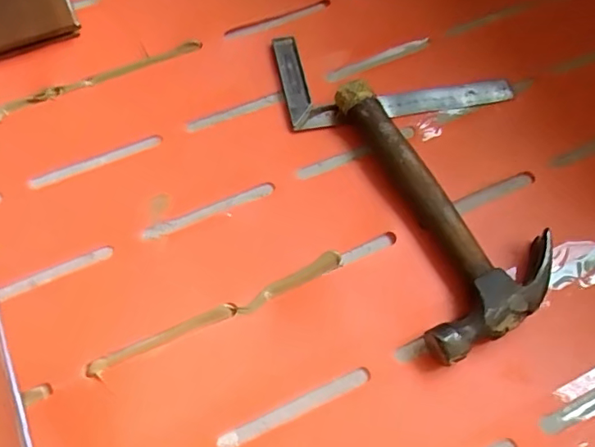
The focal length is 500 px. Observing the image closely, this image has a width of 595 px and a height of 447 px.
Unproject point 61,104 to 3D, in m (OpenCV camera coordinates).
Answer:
(-0.250, -0.126, 0.532)

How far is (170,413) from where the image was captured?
0.404 metres

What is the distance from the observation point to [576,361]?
43.8 cm

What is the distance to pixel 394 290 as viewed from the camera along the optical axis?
17.99 inches

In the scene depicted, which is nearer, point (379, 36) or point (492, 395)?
point (492, 395)

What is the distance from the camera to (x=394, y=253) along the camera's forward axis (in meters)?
0.470

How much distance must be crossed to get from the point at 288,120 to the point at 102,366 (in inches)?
11.60

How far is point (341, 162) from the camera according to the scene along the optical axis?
0.508 meters

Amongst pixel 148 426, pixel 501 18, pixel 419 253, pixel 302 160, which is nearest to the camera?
pixel 148 426

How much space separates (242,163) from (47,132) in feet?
0.682

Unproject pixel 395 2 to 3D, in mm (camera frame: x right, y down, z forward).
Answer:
(122, -274, 628)

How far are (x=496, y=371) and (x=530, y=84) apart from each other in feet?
0.992

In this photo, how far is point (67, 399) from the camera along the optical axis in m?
0.410

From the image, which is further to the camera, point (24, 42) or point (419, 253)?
point (24, 42)

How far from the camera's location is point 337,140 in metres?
0.519

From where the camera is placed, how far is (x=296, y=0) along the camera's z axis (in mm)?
679

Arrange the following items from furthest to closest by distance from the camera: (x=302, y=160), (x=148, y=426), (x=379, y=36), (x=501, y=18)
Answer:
(x=379, y=36) > (x=501, y=18) > (x=302, y=160) > (x=148, y=426)

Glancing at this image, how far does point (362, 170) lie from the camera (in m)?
0.492

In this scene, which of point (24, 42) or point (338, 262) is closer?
point (338, 262)

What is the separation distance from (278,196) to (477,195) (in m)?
0.194

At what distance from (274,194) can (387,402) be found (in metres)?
0.217

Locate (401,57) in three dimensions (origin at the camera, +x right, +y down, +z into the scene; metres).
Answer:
(0.116, -0.185, 0.563)

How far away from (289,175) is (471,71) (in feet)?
0.924
